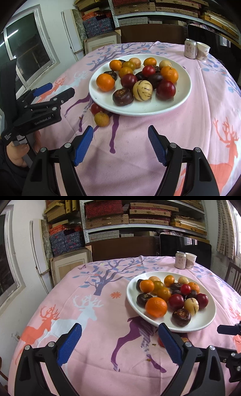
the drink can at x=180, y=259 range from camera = 413 millimetres
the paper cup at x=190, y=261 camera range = 401 millimetres
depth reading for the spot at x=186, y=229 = 874 millimetres
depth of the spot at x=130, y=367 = 127 millimetres
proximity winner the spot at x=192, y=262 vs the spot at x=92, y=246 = the spot at x=192, y=262
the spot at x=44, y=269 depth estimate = 1026 millimetres
